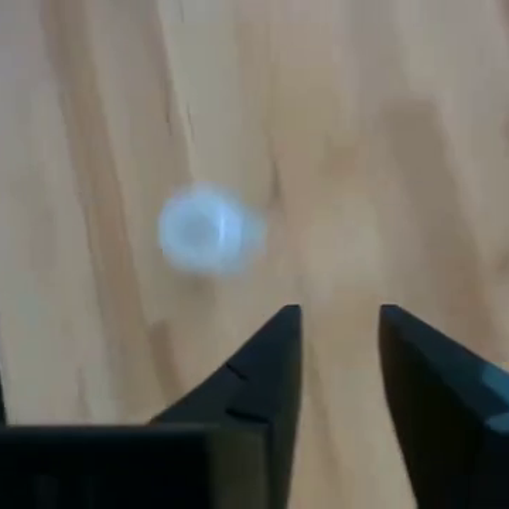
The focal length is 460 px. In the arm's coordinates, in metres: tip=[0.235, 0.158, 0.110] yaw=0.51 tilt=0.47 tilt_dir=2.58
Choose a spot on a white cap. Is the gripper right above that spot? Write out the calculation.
White cap: pixel (211, 228)
Where the gripper would land: (388, 304)
Offset right in the picture ≈ -0.064 m
Offset up in the picture ≈ 0.033 m
Picture right, in the arm's axes = (cos(yaw), sin(yaw)) = (cos(0.51), sin(0.51)) = (0.873, 0.488)
Picture up, in the arm's axes = (-sin(yaw), cos(yaw)) = (-0.488, 0.873)
Move = offset right * picture right + offset up * picture up = -0.064 * (0.873, 0.488) + 0.033 * (-0.488, 0.873) = (-0.072, -0.002) m
New position = tip + move = (0.235, 0.158) + (-0.072, -0.002) = (0.163, 0.156) m
Distance to move = sqrt((-0.072)^2 + (-0.002)^2) = 0.072 m
Lined up (within 0.02 m)? 0.072 >= 0.02, so no
